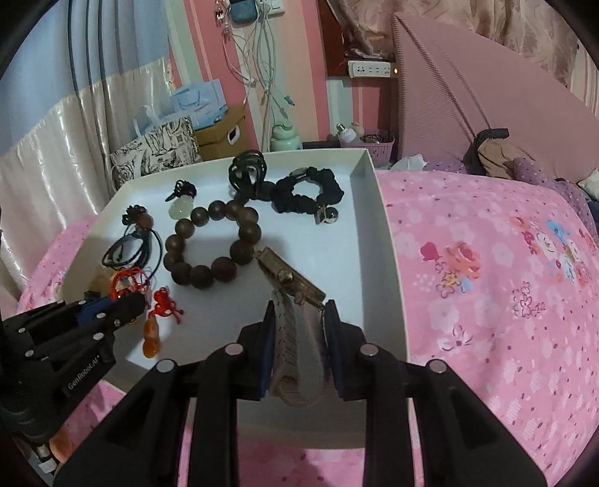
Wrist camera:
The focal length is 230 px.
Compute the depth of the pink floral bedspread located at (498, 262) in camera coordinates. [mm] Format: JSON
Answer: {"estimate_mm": 142}
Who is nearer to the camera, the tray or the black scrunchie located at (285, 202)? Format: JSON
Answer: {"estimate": "tray"}
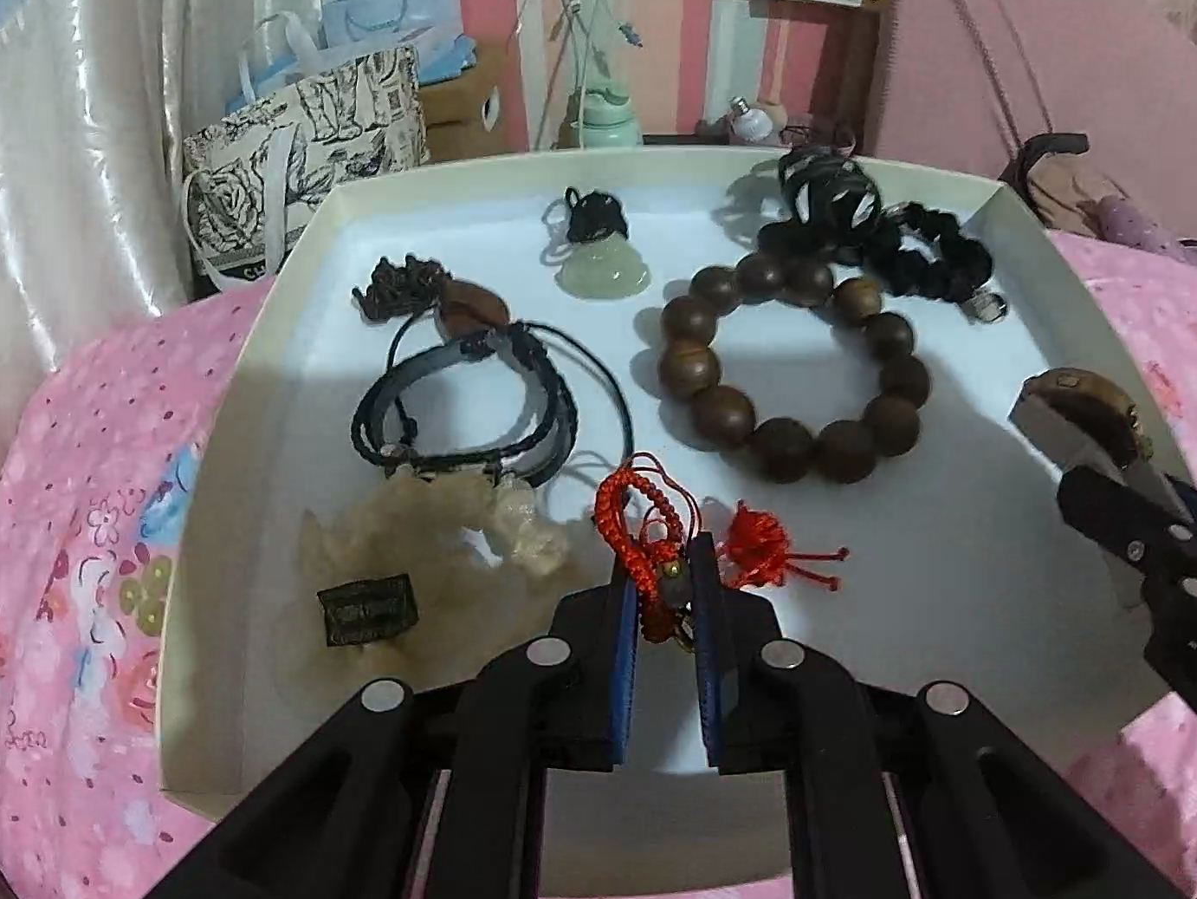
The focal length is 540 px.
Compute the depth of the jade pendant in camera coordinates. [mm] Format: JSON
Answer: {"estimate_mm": 194}
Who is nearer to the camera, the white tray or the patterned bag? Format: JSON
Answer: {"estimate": "white tray"}
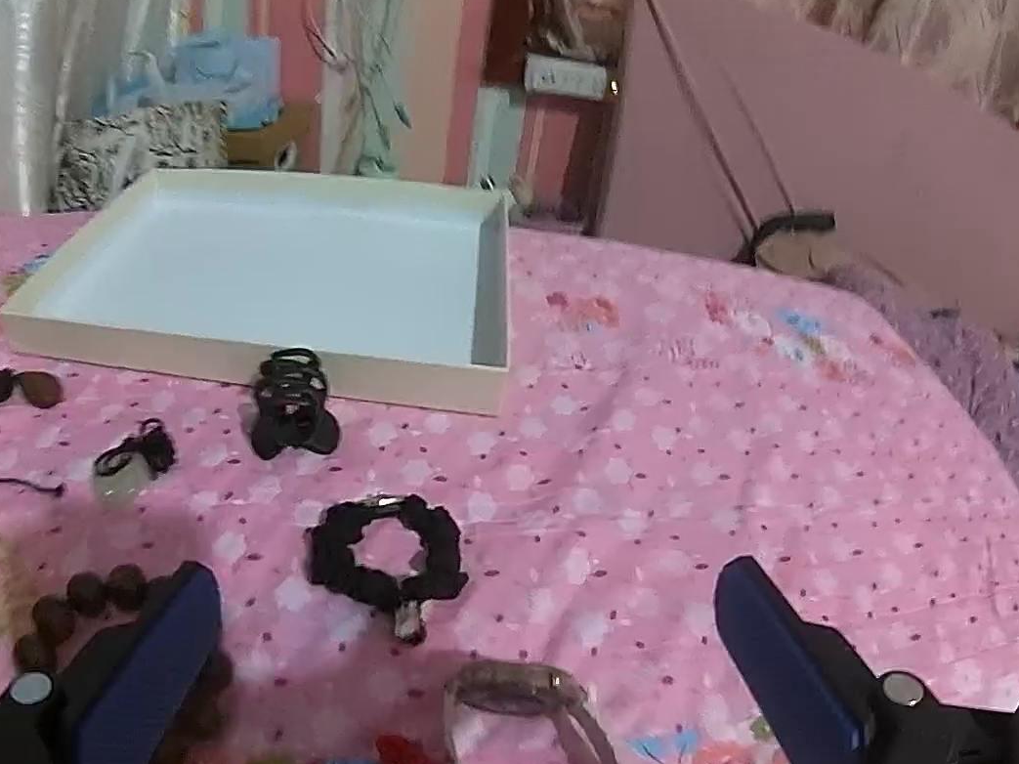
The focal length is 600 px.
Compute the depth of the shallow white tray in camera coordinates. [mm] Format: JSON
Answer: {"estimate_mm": 418}
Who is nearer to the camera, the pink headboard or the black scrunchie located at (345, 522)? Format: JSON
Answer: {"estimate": "black scrunchie"}
